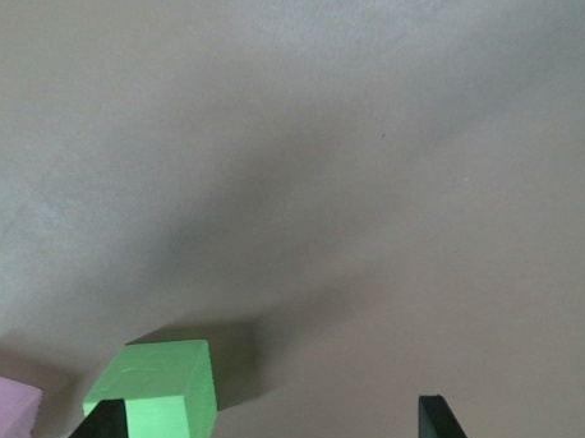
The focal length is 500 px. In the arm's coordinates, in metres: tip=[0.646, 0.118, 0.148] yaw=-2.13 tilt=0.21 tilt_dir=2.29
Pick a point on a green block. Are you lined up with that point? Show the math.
Green block: pixel (157, 409)
Going straight down, the gripper lands at: (301, 243)
Offset right in the picture ≈ -0.080 m
Offset up in the picture ≈ -0.081 m
Picture right, in the arm's axes = (cos(yaw), sin(yaw)) = (cos(-2.13), sin(-2.13)) = (-0.531, -0.848)
Picture up, in the arm's axes = (-sin(yaw), cos(yaw)) = (0.848, -0.531)
Move = offset right × picture right + offset up × picture up = -0.080 × (-0.531, -0.848) + (-0.081) × (0.848, -0.531) = (-0.026, 0.111) m
Goal = tip + move = (0.646, 0.118) + (-0.026, 0.111) = (0.620, 0.229) m
Distance to move = √((-0.026)² + 0.111²) = 0.114 m
Lined up (within 0.02 m)? 0.114 ≥ 0.02, so no
